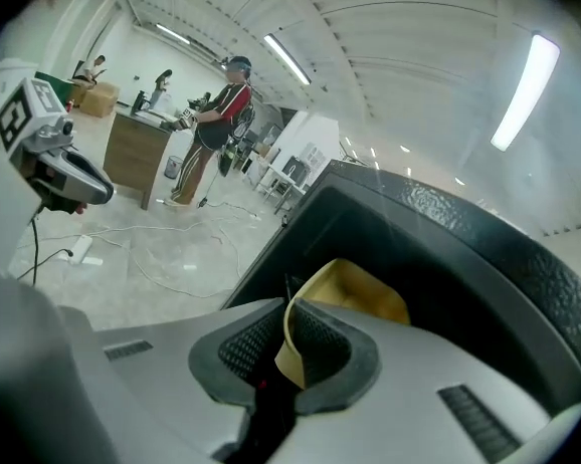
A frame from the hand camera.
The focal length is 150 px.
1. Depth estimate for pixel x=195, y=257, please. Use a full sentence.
The estimated depth of pixel x=195, y=257 from the camera is 1177 millimeters.
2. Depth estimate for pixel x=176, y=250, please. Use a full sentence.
The estimated depth of pixel x=176, y=250 from the camera is 1091 millimeters.
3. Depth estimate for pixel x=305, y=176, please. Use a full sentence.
The estimated depth of pixel x=305, y=176 from the camera is 3998 millimeters.
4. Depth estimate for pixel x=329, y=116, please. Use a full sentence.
The estimated depth of pixel x=329, y=116 from the camera is 3122 millimeters.
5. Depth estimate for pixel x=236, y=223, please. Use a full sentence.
The estimated depth of pixel x=236, y=223 from the camera is 2051 millimeters.
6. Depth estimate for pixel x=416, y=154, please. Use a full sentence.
The estimated depth of pixel x=416, y=154 from the camera is 2010 millimeters.
